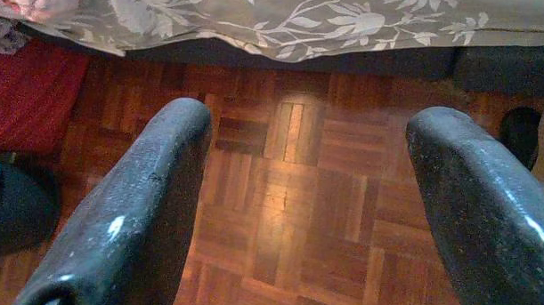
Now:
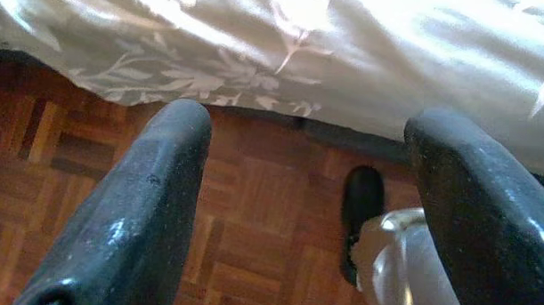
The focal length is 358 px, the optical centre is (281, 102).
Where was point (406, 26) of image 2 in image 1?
out of view
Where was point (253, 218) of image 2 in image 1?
[405, 173]
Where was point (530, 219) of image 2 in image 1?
on the gripper
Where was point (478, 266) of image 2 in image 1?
on the gripper
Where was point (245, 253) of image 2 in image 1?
[402, 208]
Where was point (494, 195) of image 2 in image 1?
on the gripper
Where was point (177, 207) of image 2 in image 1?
on the gripper
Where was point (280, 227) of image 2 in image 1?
hidden
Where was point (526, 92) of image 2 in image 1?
out of view
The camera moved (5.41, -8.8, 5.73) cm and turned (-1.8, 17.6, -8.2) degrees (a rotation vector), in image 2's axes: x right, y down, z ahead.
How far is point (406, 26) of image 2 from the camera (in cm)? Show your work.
Match in image 1: out of view, so can't triangulate
Depth by eye ≈ 25.7 cm
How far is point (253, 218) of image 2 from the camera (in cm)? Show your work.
Match in image 1: (405, 173)
Lens distortion: small
Corrected for the turn = (405, 173) rotated by (1.8, -17.6, 8.2) degrees = (281, 166)
Disparity in y = 166 − 218 = -52 px
Pixels from centre = 166 − 102 = 64 px
Depth = (focal length × move down − pixels from centre × move ahead) / disparity = (358 × (-8.8) − 64 × 5.73) / (-52) = (-3150.4 − 366.72) / (-52) = -3517.12 / (-52) = 67.6 cm
